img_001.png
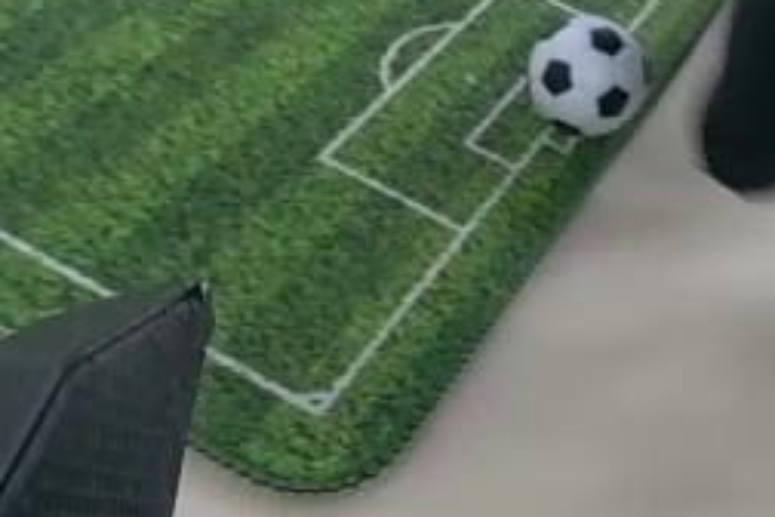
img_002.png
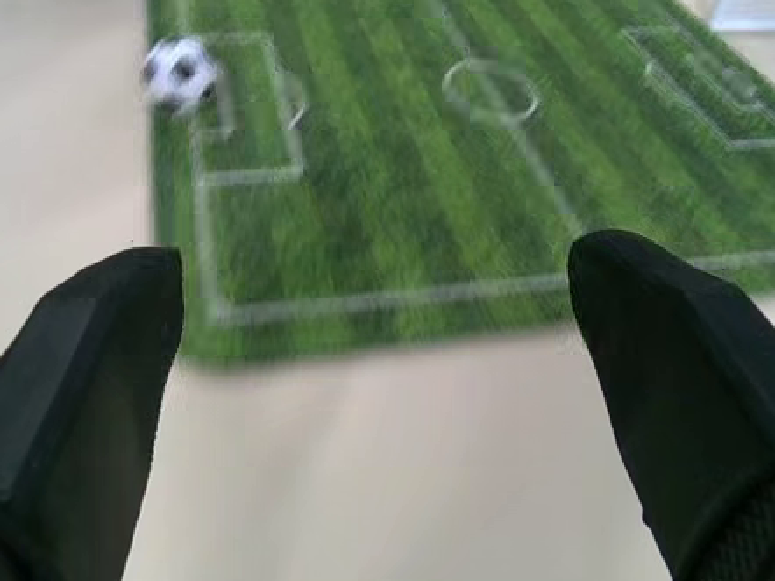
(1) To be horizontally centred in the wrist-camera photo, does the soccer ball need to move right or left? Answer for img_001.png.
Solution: left
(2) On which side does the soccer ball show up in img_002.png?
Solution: left
